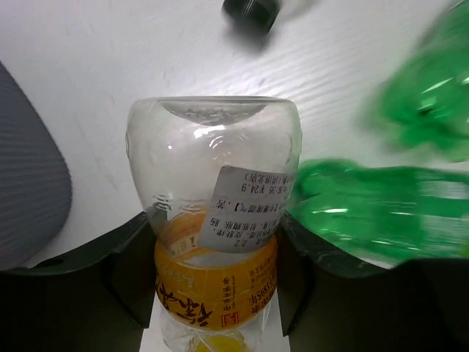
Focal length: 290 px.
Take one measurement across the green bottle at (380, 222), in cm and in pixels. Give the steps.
Actual size ≈ 5.6 cm
Opposite edges: (377, 259), (386, 167)
Size in pixels = √((386 − 377)² + (259 − 167)²) = 92 px
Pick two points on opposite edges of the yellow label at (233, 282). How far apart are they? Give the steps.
Actual size ≈ 4.6 cm
Opposite edges: (157, 286), (276, 281)
Size in pixels = √((276 − 157)² + (286 − 281)²) = 119 px
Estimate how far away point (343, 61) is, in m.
0.20
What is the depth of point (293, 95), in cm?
20.9
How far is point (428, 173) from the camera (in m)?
0.17
